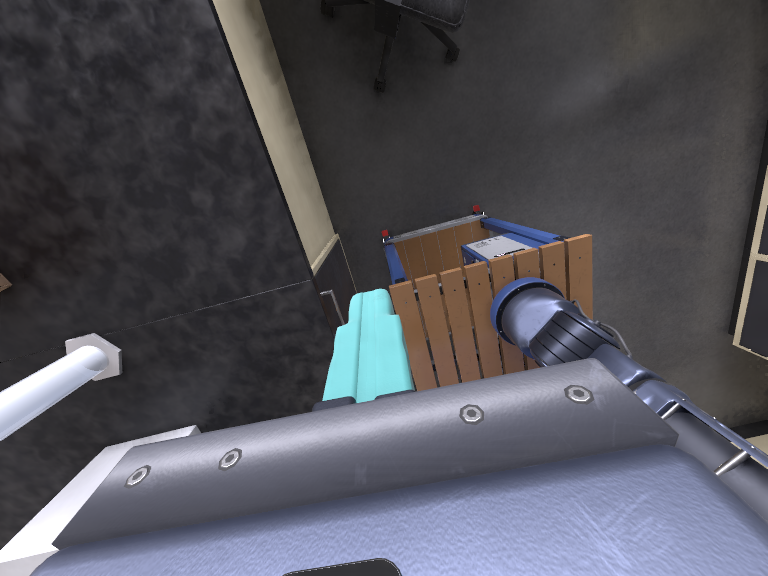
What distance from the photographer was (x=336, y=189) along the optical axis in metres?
1.474

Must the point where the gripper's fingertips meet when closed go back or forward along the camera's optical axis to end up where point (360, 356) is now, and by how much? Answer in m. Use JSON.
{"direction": "back", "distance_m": 0.052}

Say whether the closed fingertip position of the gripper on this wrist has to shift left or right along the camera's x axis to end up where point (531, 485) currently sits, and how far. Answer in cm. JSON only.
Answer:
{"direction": "right", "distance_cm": 2.8}

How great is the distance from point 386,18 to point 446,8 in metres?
0.214

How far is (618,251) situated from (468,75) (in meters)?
1.296

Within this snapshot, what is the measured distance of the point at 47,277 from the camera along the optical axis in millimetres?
684

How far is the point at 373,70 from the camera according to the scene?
51.36 inches

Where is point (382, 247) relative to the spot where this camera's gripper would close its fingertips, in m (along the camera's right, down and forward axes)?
(-0.003, -0.238, 1.435)

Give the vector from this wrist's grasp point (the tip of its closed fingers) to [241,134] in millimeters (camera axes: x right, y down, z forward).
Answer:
(-296, -336, 446)

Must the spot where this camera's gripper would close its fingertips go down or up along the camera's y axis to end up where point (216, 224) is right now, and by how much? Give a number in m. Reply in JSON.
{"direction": "up", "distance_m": 0.158}

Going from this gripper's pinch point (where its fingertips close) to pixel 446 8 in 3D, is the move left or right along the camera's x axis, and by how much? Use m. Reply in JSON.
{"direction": "right", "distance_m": 0.200}

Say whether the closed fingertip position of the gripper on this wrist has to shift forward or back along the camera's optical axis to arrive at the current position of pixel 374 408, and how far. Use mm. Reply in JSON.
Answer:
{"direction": "back", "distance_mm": 90}

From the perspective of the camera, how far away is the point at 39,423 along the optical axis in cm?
82.8

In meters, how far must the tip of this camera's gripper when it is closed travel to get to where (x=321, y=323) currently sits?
0.631

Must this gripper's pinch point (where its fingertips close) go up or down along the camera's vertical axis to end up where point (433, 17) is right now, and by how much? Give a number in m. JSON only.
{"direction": "up", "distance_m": 0.863}

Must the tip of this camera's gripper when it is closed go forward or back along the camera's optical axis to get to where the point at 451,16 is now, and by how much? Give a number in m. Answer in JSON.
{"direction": "forward", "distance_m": 0.733}

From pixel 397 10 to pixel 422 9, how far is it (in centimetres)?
18.1

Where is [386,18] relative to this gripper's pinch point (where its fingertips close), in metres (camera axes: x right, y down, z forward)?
(0.013, -0.791, 0.665)

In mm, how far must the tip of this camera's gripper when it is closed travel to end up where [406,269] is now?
1327

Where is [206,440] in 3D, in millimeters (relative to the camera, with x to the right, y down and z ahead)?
(-41, 35, 64)
